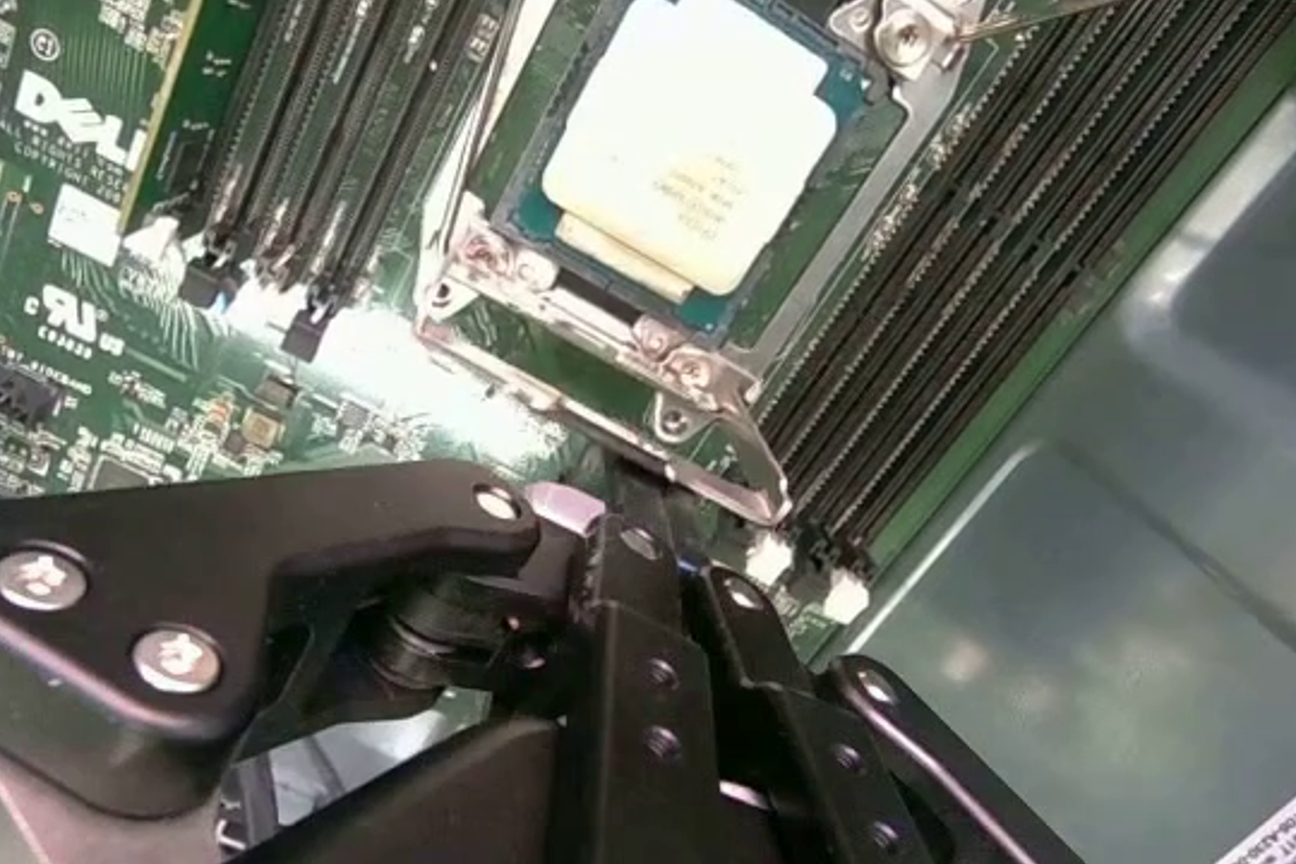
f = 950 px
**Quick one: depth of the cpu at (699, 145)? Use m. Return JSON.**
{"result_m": 0.172}

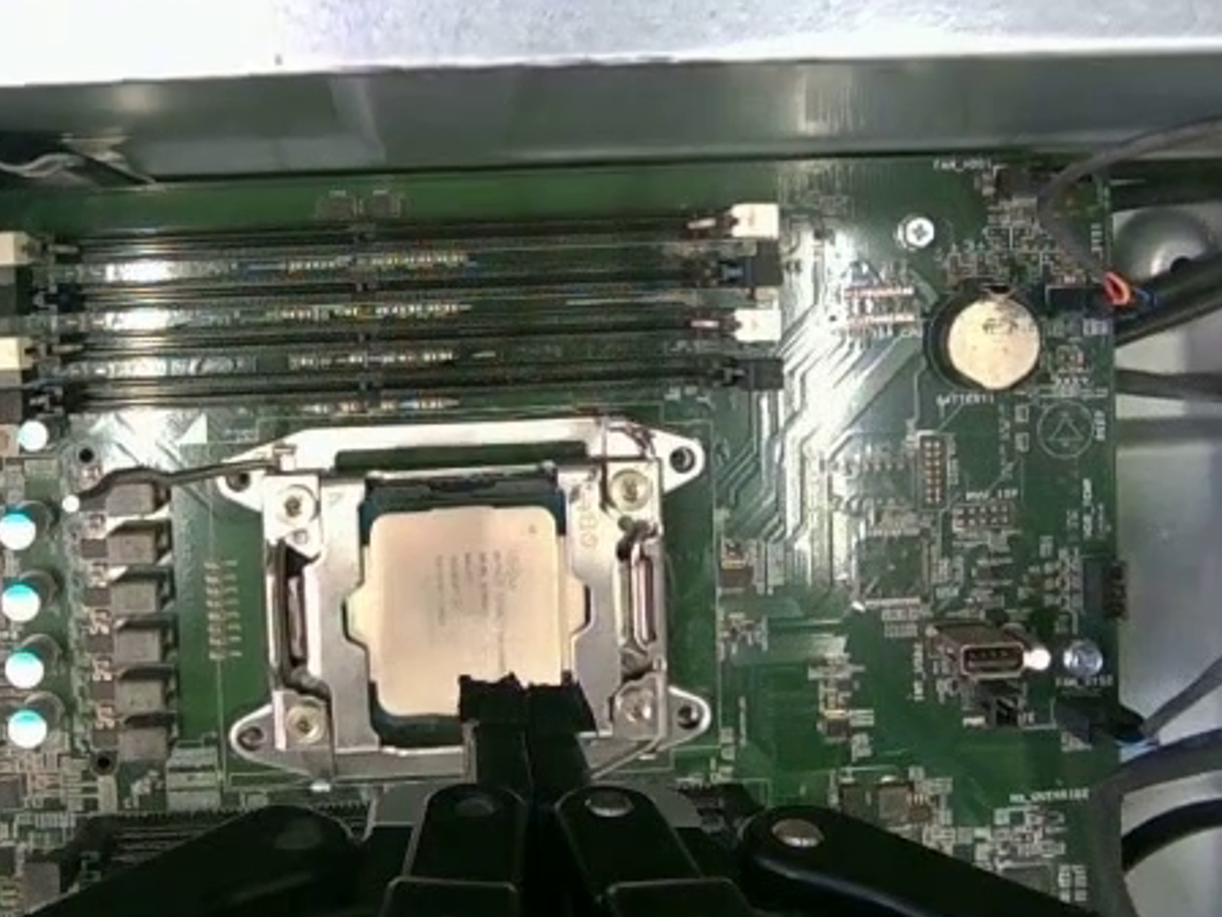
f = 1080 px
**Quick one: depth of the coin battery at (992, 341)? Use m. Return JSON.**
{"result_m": 0.228}

